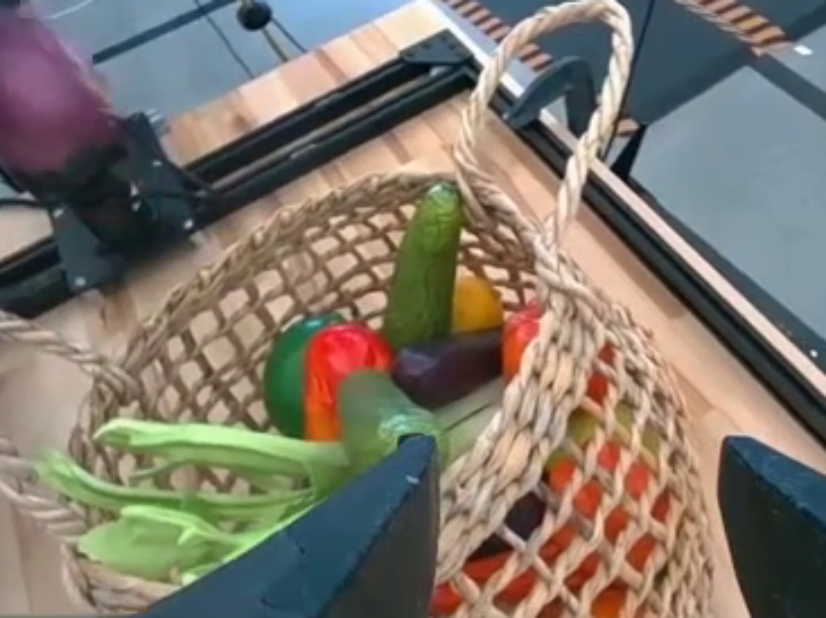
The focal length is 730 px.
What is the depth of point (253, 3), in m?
1.285
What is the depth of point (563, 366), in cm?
31.4
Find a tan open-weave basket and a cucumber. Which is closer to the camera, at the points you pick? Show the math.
Tan open-weave basket: at (308, 267), depth ≈ 47.9 cm
Cucumber: at (423, 280), depth ≈ 43.0 cm
Depths: 43.0 < 47.9
Closer: cucumber
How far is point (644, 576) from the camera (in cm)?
32.9
